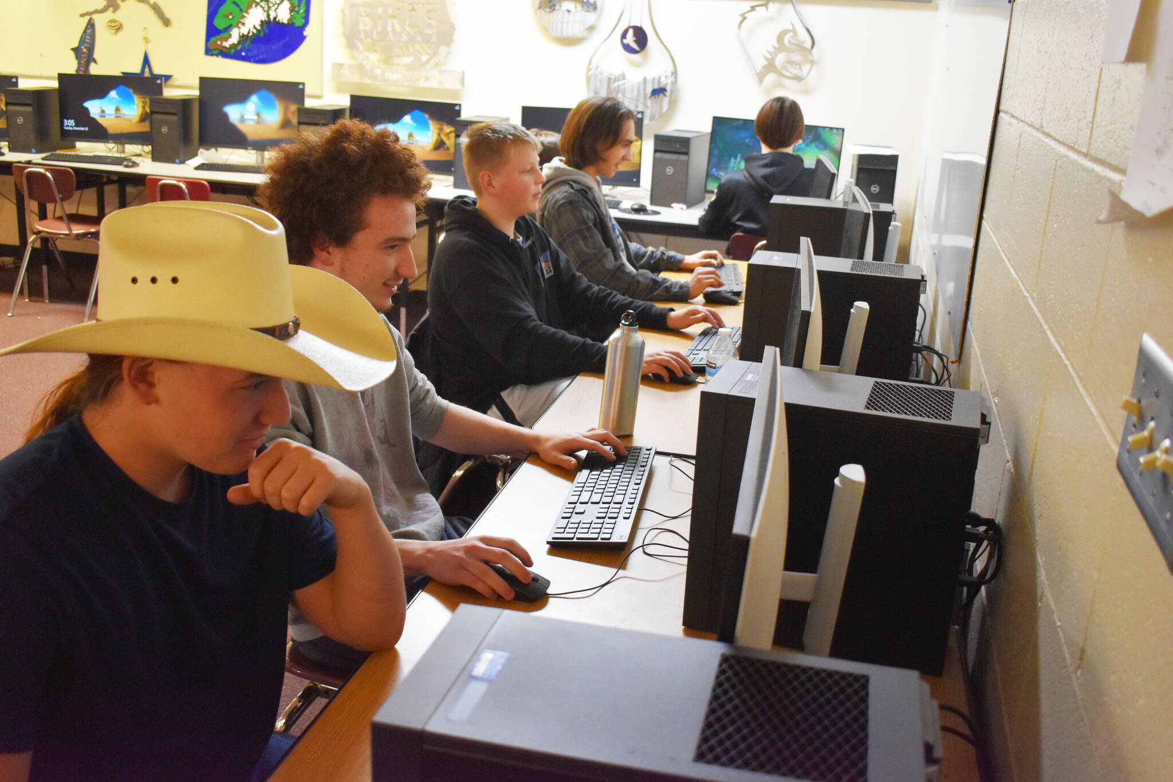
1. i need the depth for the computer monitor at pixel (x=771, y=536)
About 147.1 centimeters.
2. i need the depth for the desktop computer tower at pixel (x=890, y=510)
About 181.4 centimeters.
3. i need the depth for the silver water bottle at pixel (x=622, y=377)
About 254.9 centimeters.
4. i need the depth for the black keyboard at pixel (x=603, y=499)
About 230.0 centimeters.
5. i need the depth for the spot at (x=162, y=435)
About 168.9 centimeters.
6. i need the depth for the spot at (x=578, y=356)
About 306.7 centimeters.
